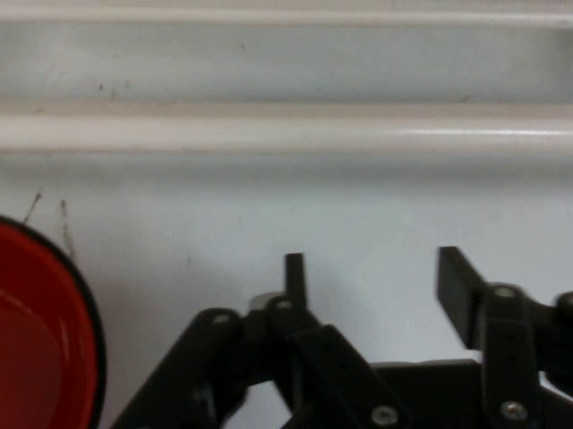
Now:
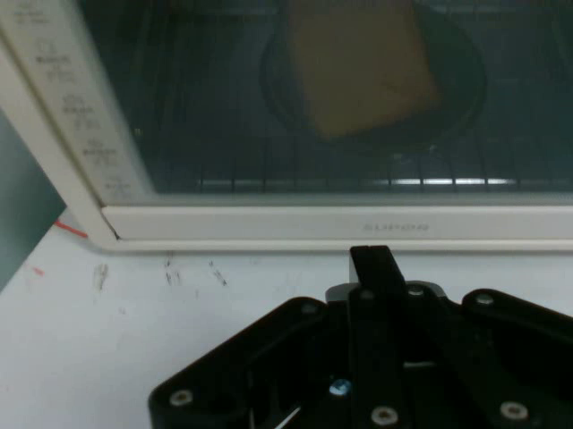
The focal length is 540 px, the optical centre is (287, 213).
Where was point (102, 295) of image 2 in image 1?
out of view
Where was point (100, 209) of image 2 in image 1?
out of view
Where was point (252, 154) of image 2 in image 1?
out of view
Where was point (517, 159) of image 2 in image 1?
out of view
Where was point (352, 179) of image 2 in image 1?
out of view
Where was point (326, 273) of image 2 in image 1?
out of view
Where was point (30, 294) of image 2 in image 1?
out of view
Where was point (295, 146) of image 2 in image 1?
out of view
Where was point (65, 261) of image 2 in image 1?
out of view
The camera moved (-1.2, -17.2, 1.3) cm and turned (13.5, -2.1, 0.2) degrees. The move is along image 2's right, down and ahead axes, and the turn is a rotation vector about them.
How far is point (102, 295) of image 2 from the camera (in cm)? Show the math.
Same point in image 1: out of view, so can't triangulate
Depth by eye ≈ 39.4 cm
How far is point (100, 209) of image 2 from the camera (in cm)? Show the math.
Same point in image 1: out of view, so can't triangulate
Depth by eye ≈ 36.5 cm
